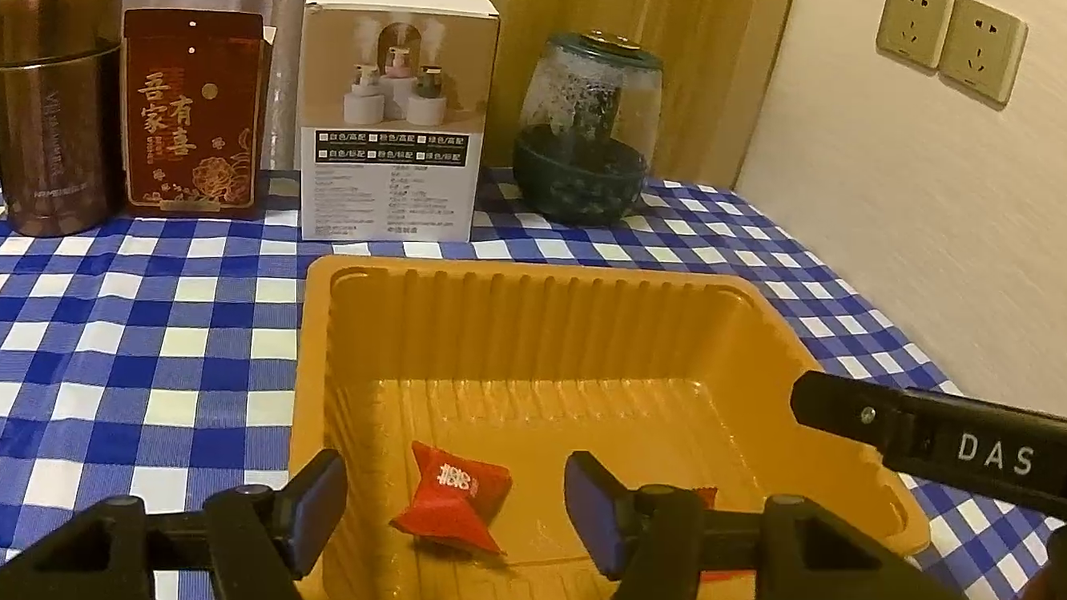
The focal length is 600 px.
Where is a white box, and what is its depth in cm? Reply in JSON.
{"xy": [395, 65], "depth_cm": 37.7}
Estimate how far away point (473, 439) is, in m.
0.306
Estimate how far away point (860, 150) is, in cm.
50.9
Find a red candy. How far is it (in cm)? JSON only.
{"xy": [457, 495], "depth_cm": 23.5}
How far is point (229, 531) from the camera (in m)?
0.083
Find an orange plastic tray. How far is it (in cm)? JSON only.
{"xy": [511, 364], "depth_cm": 34.0}
